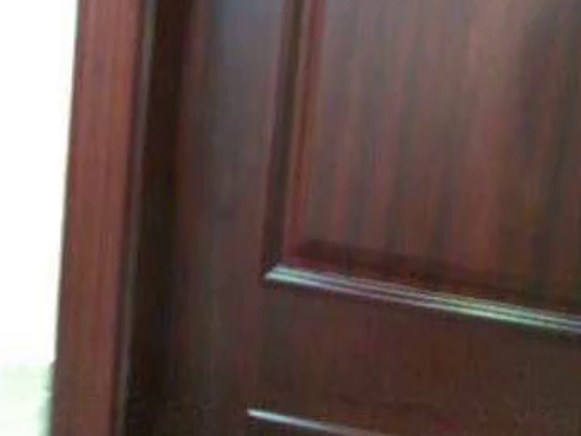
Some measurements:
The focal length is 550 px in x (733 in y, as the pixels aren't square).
Operator: Compute the depth of the spot at pixel <212, 204> in camera coordinates.
[A] 12.4 inches
[B] 121.7 inches
[C] 26.6 inches
[D] 56.9 inches
Robot: C
Operator: Compute the depth of the spot at pixel <521, 336> in camera coordinates.
[A] 16.7 inches
[B] 24.4 inches
Robot: B
Operator: Compute the depth of the spot at pixel <468, 55> in camera coordinates.
[A] 25.1 inches
[B] 42.7 inches
Robot: A
Operator: Compute the depth of the spot at pixel <152, 89> in camera coordinates.
[A] 23.7 inches
[B] 6.1 inches
[C] 12.1 inches
Robot: A
Operator: Compute the depth of the spot at pixel <65, 396> in camera coordinates.
[A] 23.0 inches
[B] 15.6 inches
Robot: A
Operator: Compute the depth of the spot at pixel <136, 333> in camera coordinates.
[A] 11.2 inches
[B] 16.3 inches
[C] 23.5 inches
Robot: C
Operator: What's the depth of the spot at pixel <149, 149> in this frame?
[A] 12.0 inches
[B] 23.7 inches
[C] 6.1 inches
Robot: B
